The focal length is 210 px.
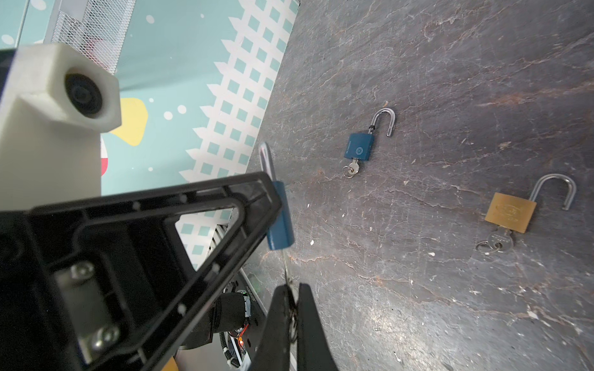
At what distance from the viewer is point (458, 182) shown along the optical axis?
0.21m

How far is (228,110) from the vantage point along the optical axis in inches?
24.93

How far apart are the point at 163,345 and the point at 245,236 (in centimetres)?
4.0

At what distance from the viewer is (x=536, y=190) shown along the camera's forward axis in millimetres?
170

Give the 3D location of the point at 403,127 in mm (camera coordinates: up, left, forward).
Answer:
(69, -134, 271)

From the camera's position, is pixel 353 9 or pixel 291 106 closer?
pixel 353 9

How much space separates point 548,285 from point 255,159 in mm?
546

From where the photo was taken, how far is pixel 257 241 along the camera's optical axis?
79 millimetres

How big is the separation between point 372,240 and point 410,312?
77 mm

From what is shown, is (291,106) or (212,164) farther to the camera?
(212,164)

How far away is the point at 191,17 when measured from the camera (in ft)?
1.74

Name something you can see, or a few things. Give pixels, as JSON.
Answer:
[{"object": "key", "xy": [286, 270]}]

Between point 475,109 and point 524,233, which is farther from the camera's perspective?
point 475,109

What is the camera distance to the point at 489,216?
184mm

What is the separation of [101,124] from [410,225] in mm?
271

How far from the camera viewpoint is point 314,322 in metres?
0.07

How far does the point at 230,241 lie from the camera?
0.255 ft

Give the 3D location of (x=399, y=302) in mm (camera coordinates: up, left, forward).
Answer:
(-116, -108, 232)
